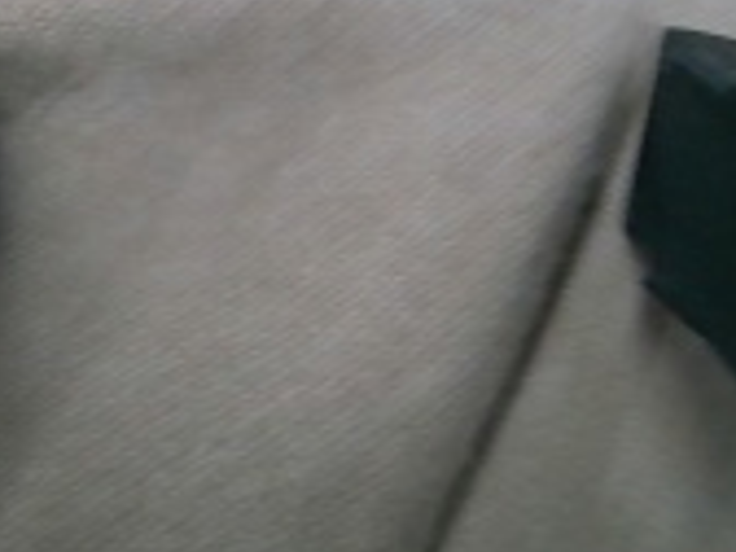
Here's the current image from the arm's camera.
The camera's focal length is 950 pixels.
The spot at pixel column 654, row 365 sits 11.8 cm from the camera.
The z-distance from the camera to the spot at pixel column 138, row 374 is 10.2 cm.
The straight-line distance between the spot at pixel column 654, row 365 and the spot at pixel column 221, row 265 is 5.2 cm.
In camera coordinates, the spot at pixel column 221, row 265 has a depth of 10.9 cm.
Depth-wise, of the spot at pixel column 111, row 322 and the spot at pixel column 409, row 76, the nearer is the spot at pixel column 111, row 322.
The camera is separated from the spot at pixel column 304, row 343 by 10.7 cm.
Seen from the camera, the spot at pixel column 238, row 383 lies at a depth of 10.4 cm.
